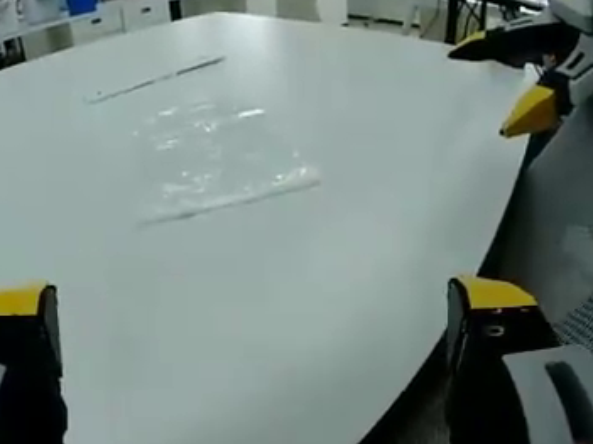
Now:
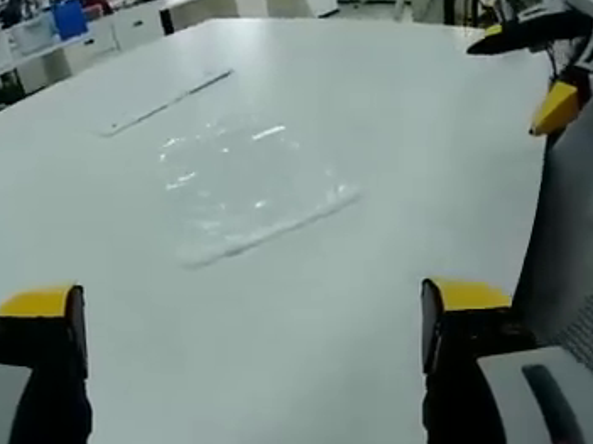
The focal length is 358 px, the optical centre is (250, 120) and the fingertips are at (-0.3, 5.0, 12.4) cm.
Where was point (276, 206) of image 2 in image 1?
[238, 179]
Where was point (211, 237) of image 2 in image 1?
[170, 200]
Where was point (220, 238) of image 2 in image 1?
[177, 202]
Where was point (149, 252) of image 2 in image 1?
[110, 208]
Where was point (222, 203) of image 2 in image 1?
[185, 171]
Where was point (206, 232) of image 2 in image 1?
[167, 195]
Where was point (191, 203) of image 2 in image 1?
[159, 168]
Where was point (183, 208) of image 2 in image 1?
[150, 172]
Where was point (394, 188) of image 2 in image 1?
[359, 177]
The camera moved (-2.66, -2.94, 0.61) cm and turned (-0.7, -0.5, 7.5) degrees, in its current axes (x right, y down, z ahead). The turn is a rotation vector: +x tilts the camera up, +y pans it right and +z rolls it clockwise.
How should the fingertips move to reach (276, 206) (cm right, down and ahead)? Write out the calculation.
Same point in image 1: (238, 179)
Lens distortion: small
Without the rotation = (238, 179) rotated by (0.7, 0.5, -7.5) degrees = (249, 175)
Disparity in y = 175 - 206 = -31 px
Pixels from centre = 175 - 120 = 55 px
Depth = (focal length * move down - pixels from centre * move ahead) / disparity = (358 * (-2.94) - 55 * 0.61) / (-31) = (-1052.52 - 33.55) / (-31) = -1086.07 / (-31) = 35.0 cm
Right of the camera ≈ 2.6 cm
Down from the camera ≈ 8.6 cm
Offset = (right, down, depth) - fingertips = (2.6, 8.6, 35.0) - (-0.3, 5.0, 12.4) = (2.9, 3.6, 22.6) cm
Would closing now pinch that exact spot? no
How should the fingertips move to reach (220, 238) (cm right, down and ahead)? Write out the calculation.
Same point in image 1: (177, 202)
Lens distortion: too large to triangulate
Estimated depth ≈ 31.8 cm
Right of the camera ≈ -2.8 cm
Down from the camera ≈ 10.9 cm
Offset = (right, down, depth) - fingertips = (-2.8, 10.9, 31.8) - (-0.3, 5.0, 12.4) = (-2.5, 5.9, 19.4) cm
Would closing now pinch that exact spot? no
